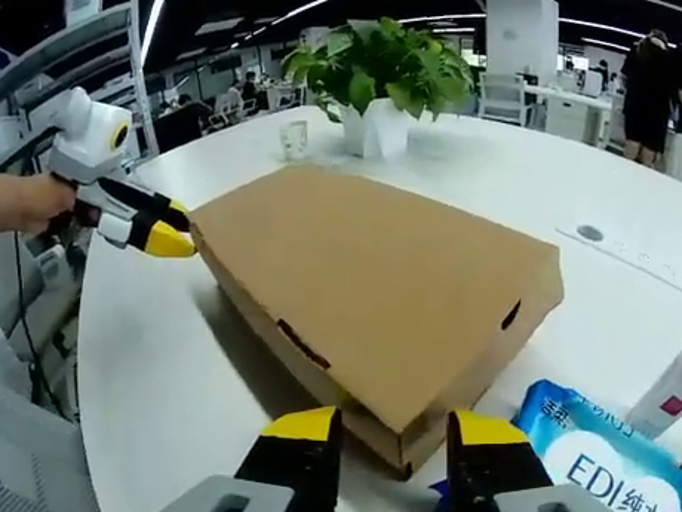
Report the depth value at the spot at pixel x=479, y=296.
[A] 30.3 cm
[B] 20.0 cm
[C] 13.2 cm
[C]
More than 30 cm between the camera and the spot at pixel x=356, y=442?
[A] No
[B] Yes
[A]
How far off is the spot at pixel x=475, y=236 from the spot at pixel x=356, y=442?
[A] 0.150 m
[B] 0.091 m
[A]
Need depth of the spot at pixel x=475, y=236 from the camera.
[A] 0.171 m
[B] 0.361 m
[A]
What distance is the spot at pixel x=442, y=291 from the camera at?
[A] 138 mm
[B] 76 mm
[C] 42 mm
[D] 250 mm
[A]
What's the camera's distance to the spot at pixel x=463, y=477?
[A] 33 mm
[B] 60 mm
[B]
